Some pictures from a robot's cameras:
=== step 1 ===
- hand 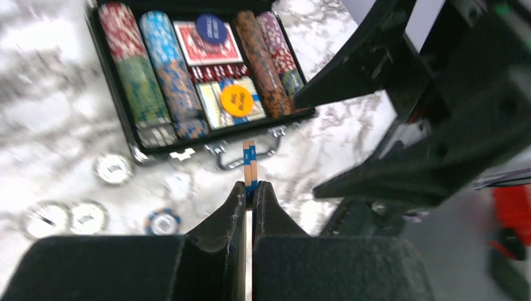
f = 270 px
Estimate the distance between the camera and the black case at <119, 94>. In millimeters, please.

314 mm

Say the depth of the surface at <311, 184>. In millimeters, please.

458 mm

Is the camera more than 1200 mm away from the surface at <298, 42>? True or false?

False

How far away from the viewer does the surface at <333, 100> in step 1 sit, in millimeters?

222 mm

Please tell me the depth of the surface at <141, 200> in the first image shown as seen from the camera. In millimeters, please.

321 mm

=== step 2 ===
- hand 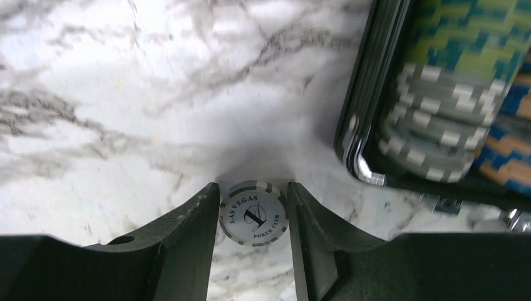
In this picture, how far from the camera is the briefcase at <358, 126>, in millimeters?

107 mm

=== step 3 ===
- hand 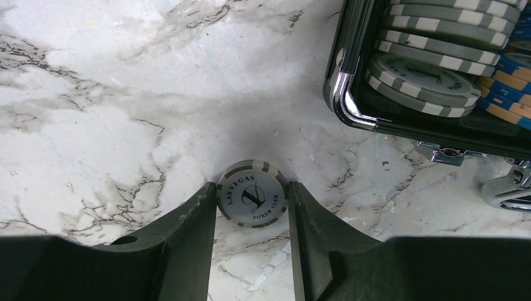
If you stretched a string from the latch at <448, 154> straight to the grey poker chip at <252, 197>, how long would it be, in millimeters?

92 mm

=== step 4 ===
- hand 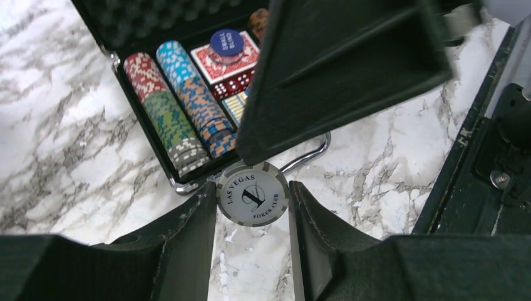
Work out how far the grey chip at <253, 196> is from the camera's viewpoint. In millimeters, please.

145 mm

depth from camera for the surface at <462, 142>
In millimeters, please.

397 mm

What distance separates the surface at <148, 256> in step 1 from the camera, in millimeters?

32 mm

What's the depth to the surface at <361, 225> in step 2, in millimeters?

163 mm

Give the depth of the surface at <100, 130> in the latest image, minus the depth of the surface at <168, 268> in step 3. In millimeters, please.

291 mm

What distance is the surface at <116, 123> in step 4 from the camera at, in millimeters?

358 mm

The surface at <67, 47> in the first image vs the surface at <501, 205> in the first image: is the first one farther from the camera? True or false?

False

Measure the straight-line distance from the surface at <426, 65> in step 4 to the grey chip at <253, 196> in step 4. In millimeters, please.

98 mm

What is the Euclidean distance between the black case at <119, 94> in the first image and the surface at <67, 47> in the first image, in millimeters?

93 mm

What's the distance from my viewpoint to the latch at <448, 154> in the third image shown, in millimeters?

107 mm

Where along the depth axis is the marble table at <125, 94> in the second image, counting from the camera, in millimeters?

134 mm

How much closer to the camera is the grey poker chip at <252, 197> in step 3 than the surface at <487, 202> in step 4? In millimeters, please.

214 mm

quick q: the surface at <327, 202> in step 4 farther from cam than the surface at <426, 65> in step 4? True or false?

True

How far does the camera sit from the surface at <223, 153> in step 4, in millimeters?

309 mm

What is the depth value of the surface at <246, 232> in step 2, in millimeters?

156 mm

